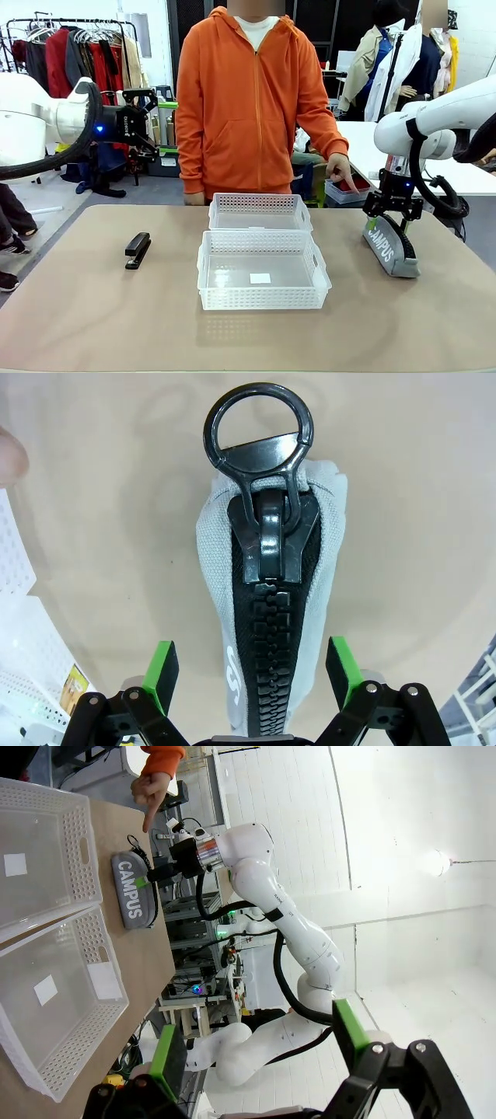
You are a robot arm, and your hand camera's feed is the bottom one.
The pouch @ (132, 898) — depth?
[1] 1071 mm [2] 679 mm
2
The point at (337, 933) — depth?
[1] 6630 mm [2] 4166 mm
2
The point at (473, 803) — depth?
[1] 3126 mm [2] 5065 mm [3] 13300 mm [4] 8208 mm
1
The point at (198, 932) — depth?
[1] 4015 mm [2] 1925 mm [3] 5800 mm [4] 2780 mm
4
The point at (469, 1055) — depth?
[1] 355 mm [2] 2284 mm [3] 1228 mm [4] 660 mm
2
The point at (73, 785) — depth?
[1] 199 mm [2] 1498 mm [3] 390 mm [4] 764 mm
2
